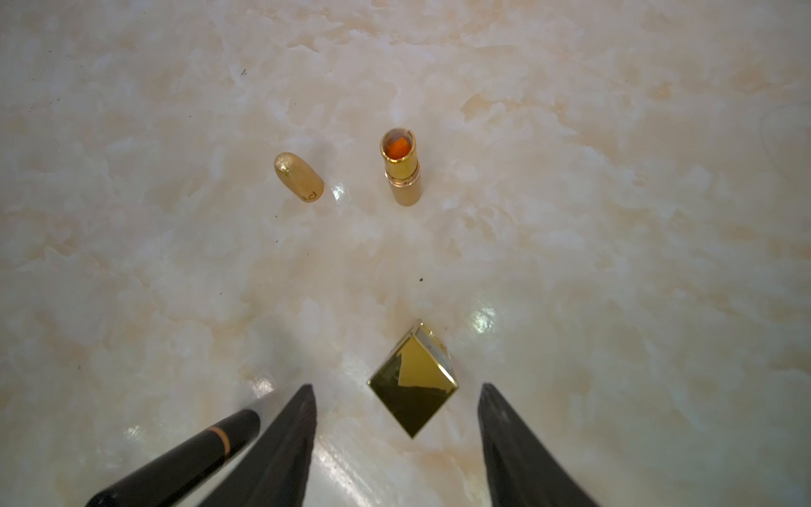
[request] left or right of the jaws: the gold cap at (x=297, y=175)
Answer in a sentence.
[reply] To bring the tool in line with the gold cap at (x=297, y=175), nudge it left.
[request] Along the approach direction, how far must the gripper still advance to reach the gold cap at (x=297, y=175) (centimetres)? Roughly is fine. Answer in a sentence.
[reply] Moving straight along its axis, the tool tip reaches the level of the gold cap at (x=297, y=175) after 10 cm.
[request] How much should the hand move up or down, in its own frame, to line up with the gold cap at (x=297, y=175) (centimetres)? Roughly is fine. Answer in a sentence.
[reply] The up/down offset of the gold cap at (x=297, y=175) from the tool axis, in gripper coordinates, is 5 cm up.
